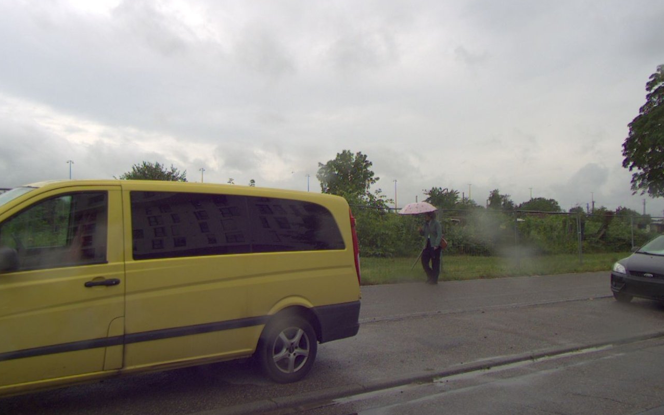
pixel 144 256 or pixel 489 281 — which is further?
pixel 489 281

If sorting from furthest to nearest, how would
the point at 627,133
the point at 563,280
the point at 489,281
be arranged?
1. the point at 627,133
2. the point at 563,280
3. the point at 489,281

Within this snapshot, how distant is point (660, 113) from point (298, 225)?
48.0 m

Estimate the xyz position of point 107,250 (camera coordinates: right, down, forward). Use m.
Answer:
(-1.81, 0.34, 3.96)

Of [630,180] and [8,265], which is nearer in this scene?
[8,265]

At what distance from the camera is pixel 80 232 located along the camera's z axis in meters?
4.69

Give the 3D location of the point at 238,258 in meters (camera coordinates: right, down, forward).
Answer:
(-0.87, 0.45, 4.62)

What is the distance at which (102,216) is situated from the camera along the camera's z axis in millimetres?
3964

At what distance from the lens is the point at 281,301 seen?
194 inches

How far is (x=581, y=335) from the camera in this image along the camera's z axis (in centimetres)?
797

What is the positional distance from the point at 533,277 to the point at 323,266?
37.0 feet

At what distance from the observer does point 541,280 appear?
45.9ft

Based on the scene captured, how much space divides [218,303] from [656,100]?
173 ft

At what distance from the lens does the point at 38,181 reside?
157 inches

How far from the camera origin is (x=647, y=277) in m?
10.6

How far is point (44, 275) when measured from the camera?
363 cm

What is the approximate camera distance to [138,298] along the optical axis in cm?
404

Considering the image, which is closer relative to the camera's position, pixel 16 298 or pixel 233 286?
pixel 16 298

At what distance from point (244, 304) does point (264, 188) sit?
3.65 ft

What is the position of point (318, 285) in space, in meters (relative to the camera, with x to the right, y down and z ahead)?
(-0.15, 0.76, 5.21)

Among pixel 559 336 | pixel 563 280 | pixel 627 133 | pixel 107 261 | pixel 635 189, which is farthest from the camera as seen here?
pixel 635 189

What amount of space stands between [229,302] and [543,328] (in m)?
5.60

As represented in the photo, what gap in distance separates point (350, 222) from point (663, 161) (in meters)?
55.8
